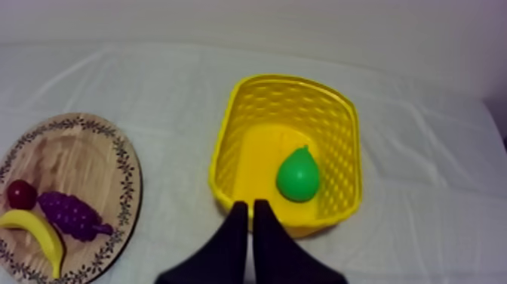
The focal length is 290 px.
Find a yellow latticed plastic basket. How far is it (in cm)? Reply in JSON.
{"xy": [341, 136], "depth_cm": 41.8}
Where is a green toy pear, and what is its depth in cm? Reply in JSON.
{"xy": [298, 175], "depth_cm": 39.5}
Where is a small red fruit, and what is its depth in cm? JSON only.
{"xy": [21, 194], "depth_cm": 32.8}
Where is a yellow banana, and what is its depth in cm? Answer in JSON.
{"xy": [33, 230], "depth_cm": 30.7}
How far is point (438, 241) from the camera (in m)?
0.40
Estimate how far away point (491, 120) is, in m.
0.58
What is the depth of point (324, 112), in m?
0.44
